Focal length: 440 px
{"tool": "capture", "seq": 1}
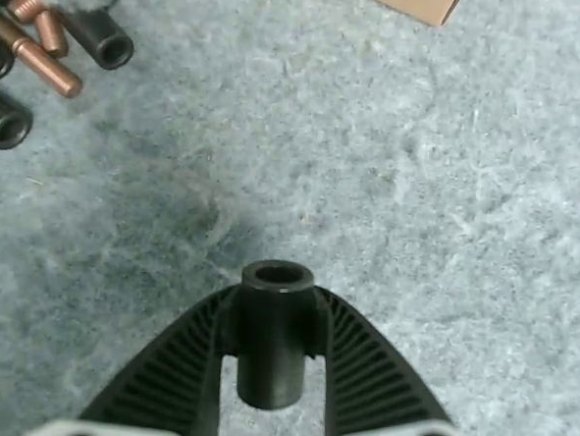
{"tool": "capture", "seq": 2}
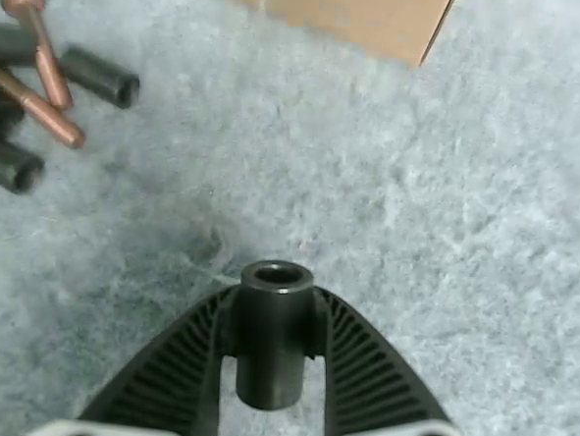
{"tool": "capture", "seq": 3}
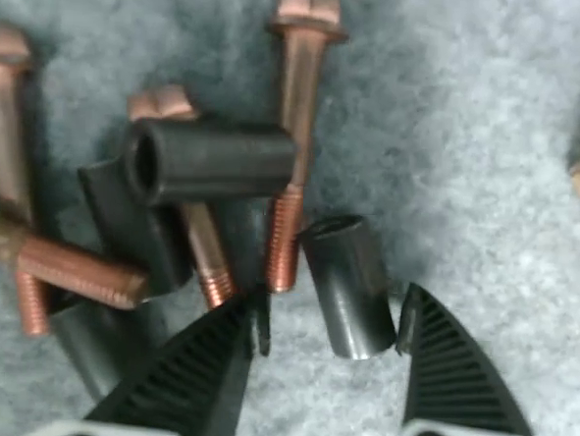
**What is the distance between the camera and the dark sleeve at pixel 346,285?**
approximately 0.108 m

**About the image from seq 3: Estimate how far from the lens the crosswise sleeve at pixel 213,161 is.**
approximately 0.091 m

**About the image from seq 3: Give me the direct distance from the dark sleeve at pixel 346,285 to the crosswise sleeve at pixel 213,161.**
approximately 0.044 m

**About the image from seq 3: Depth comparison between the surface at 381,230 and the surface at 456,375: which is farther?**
the surface at 381,230

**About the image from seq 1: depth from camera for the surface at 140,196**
approximately 0.179 m

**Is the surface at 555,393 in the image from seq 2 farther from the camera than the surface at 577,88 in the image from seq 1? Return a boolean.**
false

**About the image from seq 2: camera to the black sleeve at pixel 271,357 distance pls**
approximately 0.109 m

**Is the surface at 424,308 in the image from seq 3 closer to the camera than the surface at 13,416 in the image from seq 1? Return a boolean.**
true

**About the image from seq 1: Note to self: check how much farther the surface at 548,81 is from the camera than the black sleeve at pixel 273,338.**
approximately 0.108 m

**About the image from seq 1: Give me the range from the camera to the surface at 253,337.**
approximately 0.108 m

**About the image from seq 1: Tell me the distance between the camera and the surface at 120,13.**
approximately 0.203 m

